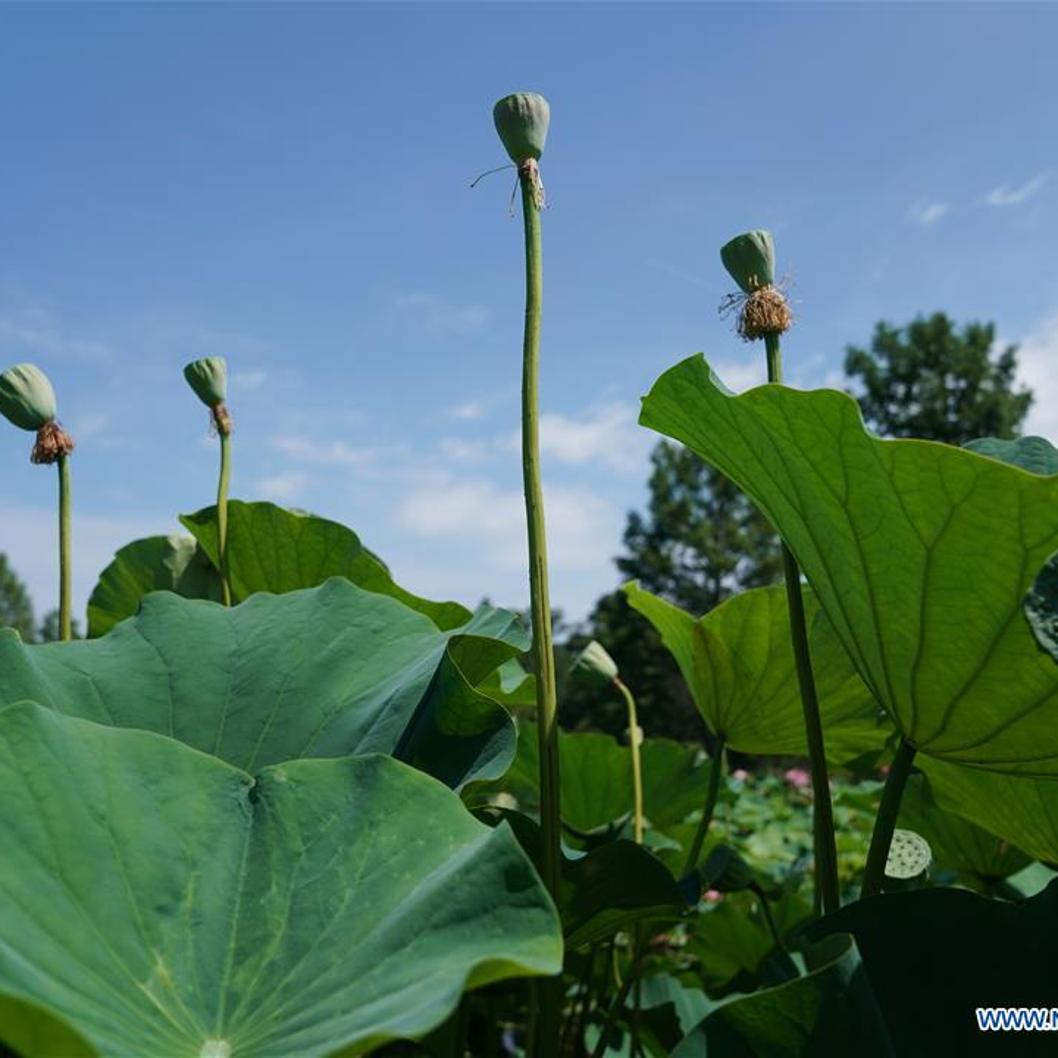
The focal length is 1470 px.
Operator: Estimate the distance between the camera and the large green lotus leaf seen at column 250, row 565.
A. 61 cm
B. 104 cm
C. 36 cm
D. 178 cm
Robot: D.
